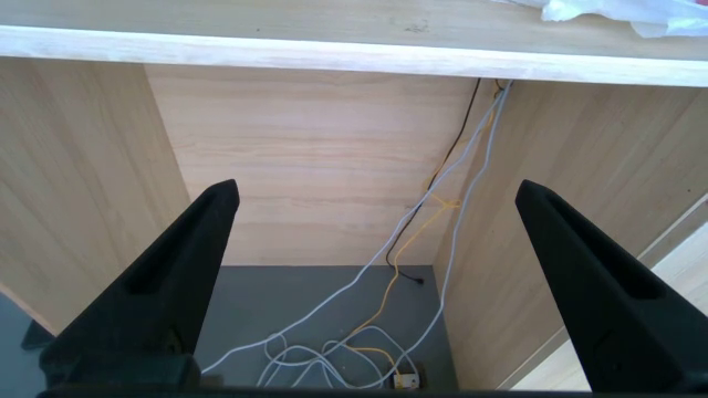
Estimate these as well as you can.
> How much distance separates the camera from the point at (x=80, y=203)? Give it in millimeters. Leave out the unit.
562
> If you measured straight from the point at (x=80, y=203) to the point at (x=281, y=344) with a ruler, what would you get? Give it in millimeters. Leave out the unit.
680
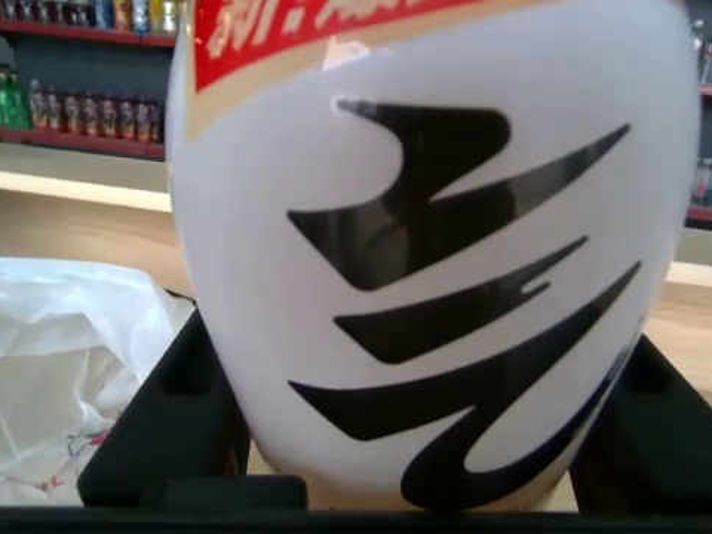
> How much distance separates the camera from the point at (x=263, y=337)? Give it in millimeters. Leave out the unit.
64
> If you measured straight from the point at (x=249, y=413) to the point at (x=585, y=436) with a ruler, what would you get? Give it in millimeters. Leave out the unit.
55
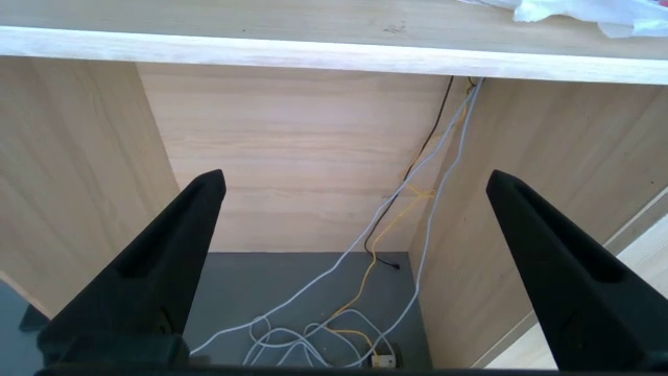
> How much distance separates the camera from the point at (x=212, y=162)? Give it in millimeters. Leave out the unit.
928
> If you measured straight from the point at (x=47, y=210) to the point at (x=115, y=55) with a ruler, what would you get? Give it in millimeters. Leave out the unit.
389
